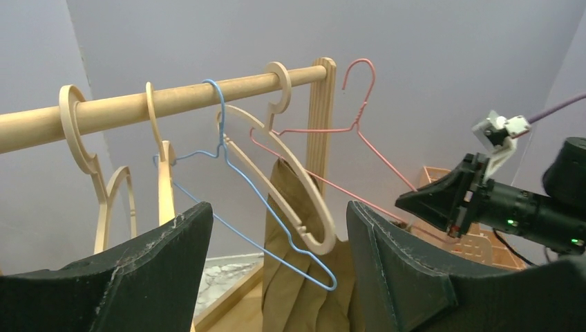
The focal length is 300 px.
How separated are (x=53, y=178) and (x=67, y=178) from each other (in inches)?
1.57

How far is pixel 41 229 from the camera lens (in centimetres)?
45.8

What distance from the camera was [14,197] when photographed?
40.6 cm

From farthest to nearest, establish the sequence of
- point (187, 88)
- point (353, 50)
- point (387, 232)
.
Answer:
point (353, 50)
point (187, 88)
point (387, 232)

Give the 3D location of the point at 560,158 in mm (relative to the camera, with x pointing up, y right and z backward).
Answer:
(12, 284, -318)

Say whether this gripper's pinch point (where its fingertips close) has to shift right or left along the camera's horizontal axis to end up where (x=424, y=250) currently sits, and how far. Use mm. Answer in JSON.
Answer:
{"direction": "right", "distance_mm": 44}

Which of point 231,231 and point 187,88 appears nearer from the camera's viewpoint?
point 187,88

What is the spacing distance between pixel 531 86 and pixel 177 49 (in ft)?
3.066

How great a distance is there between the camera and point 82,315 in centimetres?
5.6

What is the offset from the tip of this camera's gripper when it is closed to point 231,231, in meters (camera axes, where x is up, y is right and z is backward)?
(-0.162, -0.183, -0.728)

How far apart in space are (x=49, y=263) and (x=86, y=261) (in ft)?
1.757

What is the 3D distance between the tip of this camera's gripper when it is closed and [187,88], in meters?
0.246

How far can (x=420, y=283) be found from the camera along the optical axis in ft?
0.215

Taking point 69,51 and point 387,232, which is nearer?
point 387,232

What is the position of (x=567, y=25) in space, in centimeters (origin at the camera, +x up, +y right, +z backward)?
(37.1, 70.3, -76.8)

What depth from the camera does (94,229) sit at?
0.624 meters

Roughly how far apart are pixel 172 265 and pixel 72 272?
0.035 meters

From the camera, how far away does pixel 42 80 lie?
517 mm

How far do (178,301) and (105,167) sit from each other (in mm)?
733

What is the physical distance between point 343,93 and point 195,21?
0.371 m

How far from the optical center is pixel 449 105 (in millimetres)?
812

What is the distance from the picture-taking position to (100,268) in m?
0.067

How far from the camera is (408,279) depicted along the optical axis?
0.072 m

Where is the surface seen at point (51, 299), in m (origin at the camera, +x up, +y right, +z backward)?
(-0.021, -0.040, -0.049)

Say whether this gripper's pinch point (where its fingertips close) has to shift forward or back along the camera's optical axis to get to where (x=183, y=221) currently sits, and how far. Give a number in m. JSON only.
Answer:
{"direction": "back", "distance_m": 0.038}

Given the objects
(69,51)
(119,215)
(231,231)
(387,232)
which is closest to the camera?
(387,232)

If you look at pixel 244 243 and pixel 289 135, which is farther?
pixel 244 243
